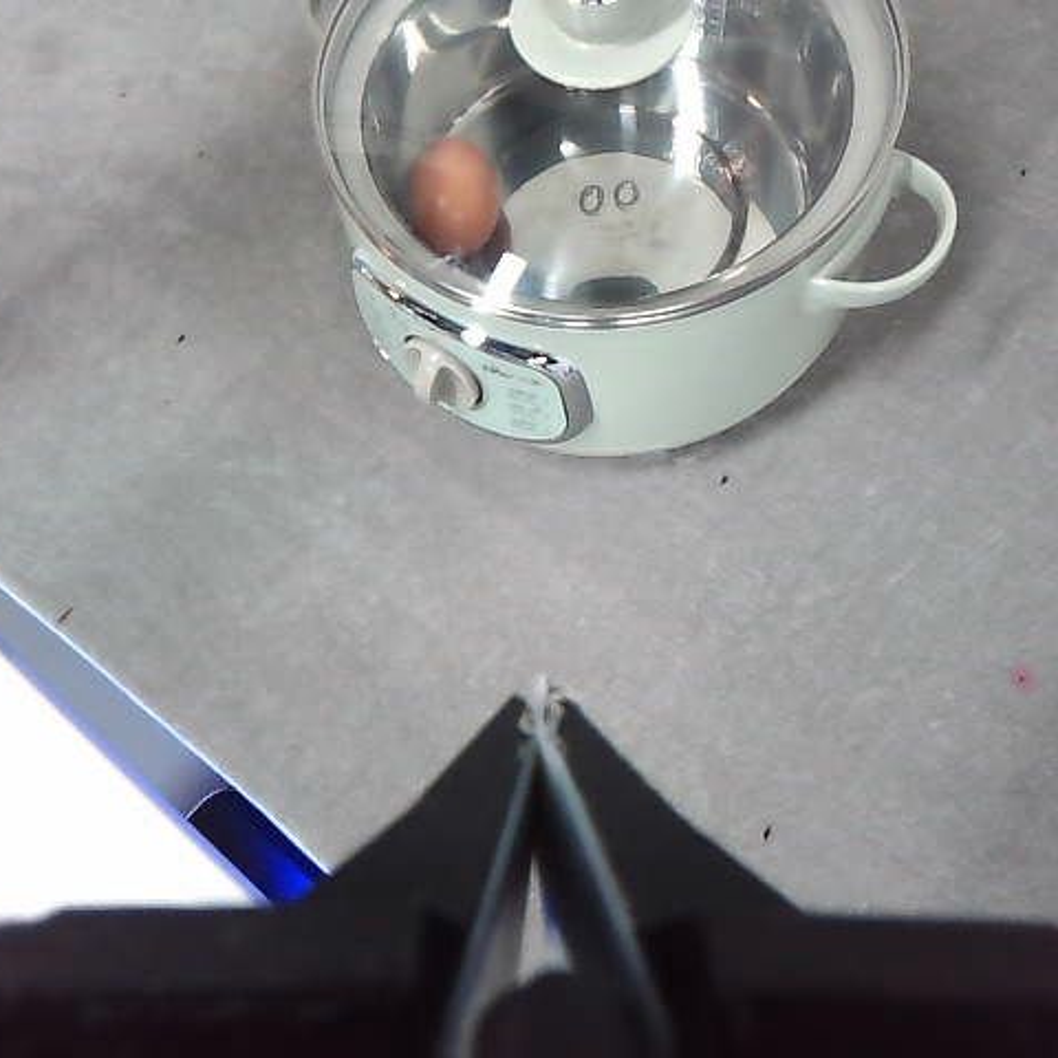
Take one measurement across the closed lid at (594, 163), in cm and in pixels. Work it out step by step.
True size ≈ 22.1 cm
Edges: (329, 163), (884, 163)
Apparent size = 884 − 329 = 555 px
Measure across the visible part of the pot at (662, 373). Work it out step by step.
True size ≈ 24.1 cm
Edges: (344, 229), (957, 229)
Apparent size = 957 − 344 = 613 px
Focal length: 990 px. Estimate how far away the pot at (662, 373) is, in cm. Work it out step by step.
Depth = focal length × true size ÷ apparent size = 990 × 24.1 ÷ 613 = 38.9 cm
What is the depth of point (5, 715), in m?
0.47
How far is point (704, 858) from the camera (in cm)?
8.9
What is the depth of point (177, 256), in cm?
55.6
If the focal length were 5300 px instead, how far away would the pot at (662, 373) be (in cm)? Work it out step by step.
Depth = focal length × true size ÷ apparent size = 5300 × 24.1 ÷ 613 = 208.4 cm
